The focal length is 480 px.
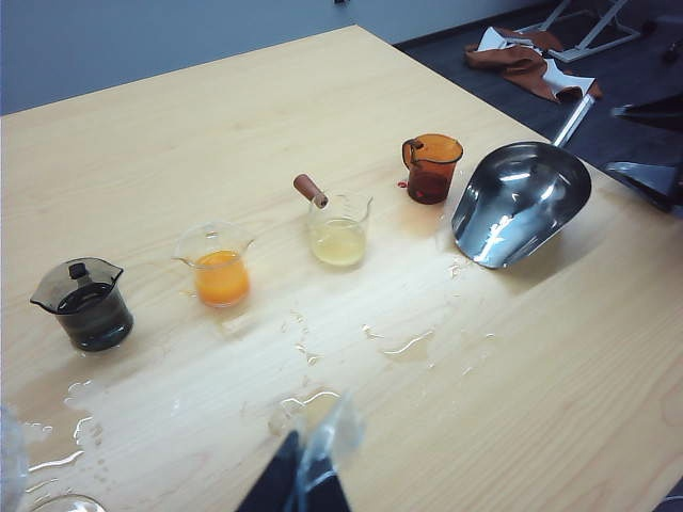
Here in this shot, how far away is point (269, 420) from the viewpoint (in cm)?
38.2

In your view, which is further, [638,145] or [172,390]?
[638,145]

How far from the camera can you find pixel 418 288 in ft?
1.576

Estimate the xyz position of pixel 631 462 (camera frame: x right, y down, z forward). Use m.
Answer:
(0.215, 0.158, 0.373)

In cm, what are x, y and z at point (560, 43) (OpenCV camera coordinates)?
(124.1, -126.6, 287.6)

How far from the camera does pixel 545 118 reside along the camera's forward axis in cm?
222.7

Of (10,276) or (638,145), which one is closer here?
(10,276)

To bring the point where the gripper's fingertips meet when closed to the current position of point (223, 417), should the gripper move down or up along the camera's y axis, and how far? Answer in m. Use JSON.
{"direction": "down", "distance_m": 0.088}

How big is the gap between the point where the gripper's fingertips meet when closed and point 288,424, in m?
0.303

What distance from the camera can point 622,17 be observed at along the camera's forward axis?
3.182 m

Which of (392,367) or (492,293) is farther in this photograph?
(492,293)

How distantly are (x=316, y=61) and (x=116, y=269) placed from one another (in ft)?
1.767

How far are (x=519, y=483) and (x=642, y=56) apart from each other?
3.229 metres

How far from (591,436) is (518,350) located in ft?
0.288

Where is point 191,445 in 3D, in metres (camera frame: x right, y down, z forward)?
(-0.119, 0.141, 0.366)

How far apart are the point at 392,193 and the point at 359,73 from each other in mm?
300

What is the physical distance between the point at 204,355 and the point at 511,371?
0.874 feet

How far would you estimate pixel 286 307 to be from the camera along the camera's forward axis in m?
0.457

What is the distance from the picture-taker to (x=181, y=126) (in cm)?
65.4

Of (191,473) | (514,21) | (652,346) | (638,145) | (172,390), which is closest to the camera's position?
(191,473)

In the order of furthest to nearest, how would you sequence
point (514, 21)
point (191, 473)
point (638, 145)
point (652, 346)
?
point (514, 21) → point (638, 145) → point (652, 346) → point (191, 473)

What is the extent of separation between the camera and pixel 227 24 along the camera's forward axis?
183.4 centimetres

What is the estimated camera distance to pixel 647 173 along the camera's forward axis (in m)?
0.581

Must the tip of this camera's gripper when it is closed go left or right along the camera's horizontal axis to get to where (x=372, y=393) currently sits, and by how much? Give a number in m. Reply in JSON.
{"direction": "right", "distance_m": 0.028}

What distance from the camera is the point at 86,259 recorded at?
1.374ft

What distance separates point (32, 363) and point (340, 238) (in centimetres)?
29.2

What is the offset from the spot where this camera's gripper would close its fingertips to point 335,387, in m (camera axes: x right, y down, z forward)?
(-0.003, 0.071, 0.309)
